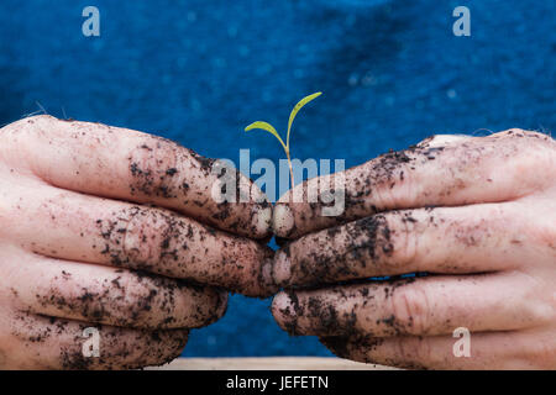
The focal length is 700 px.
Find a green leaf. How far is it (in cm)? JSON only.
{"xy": [297, 111], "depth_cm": 21.6}
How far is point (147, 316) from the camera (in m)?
0.171
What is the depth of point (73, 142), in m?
0.172
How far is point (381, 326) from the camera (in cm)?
16.9
